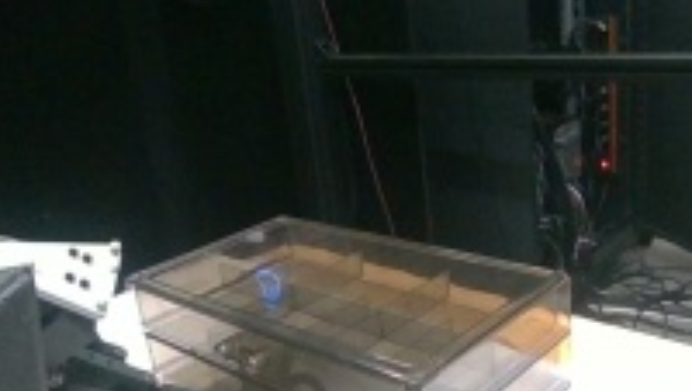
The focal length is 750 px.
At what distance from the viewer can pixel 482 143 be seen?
5.597 feet

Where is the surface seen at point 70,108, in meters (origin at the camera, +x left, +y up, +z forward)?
(0.390, 0.122, 1.063)

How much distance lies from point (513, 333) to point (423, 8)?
1353 millimetres

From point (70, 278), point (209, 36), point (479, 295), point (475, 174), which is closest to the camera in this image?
point (70, 278)

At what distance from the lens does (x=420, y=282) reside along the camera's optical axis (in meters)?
0.457

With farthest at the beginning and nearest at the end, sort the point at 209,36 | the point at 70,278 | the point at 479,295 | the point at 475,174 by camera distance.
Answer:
the point at 475,174 > the point at 209,36 > the point at 479,295 > the point at 70,278

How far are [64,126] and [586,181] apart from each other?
4.855 ft

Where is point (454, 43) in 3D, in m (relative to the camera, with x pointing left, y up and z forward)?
(-0.230, 0.321, 1.626)

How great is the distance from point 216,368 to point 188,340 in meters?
0.027

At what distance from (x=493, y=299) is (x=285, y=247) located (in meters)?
0.172

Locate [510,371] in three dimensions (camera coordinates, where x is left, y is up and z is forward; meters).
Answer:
(-0.081, -0.088, 0.370)

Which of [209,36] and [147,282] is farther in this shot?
[209,36]

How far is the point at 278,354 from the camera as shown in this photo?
0.378 metres

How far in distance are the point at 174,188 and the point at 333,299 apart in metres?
0.767

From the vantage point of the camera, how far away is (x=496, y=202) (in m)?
1.737

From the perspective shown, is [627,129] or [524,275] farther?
[627,129]

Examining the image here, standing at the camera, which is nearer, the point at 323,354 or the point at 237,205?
the point at 323,354

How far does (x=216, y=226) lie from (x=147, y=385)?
0.904 metres

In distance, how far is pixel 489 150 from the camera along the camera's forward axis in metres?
1.708

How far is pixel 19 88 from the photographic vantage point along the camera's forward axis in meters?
1.005

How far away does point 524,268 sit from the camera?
41.3 cm

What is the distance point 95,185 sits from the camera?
1.099 metres

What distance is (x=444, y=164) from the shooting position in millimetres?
1745
